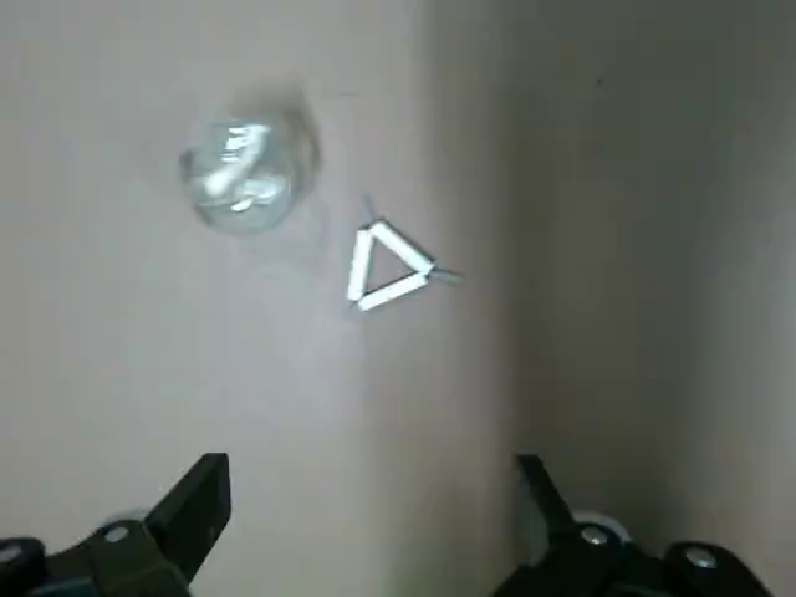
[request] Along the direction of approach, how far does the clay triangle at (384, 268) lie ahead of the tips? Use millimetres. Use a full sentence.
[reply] The forward distance from the fingertips along the gripper's pointing direction to the clay triangle at (384, 268) is 229 mm.
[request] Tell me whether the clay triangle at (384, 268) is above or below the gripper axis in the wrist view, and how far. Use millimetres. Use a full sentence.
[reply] From the hand camera's perspective, the clay triangle at (384, 268) is offset from the gripper centerline by 51 mm up.
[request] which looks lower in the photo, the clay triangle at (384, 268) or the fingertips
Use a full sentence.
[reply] The fingertips are lower in the photo.
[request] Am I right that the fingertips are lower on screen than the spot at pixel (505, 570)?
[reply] No.
